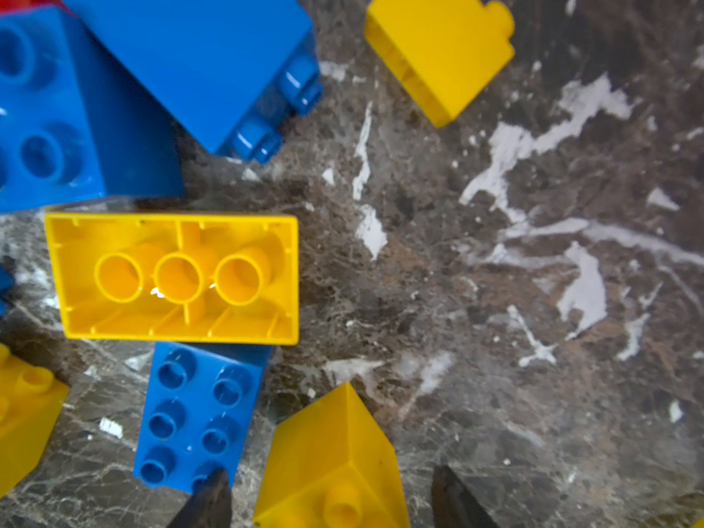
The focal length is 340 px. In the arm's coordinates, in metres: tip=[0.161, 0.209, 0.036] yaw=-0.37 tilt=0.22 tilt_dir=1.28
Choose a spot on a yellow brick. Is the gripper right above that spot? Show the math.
Yellow brick: pixel (333, 450)
Where the gripper would land: (330, 487)
Gap right in the image ≈ 0.001 m
Gap up in the image ≈ 0.012 m
Image right, in the arm's axes = (cos(yaw), sin(yaw)) = (cos(-0.37), sin(-0.37)) = (0.932, -0.362)
Image up, in the arm's axes = (-sin(yaw), cos(yaw)) = (0.362, 0.932)
Move = gap right * image right + gap up * image up = 0.001 * (0.932, -0.362) + 0.012 * (0.362, 0.932) = (0.005, 0.011) m
New position = tip + move = (0.161, 0.209) + (0.005, 0.011) = (0.166, 0.220) m
Distance to move = sqrt(0.005^2 + 0.011^2) = 0.012 m
Lined up (within 0.02 m)? 0.012 < 0.02, so yes
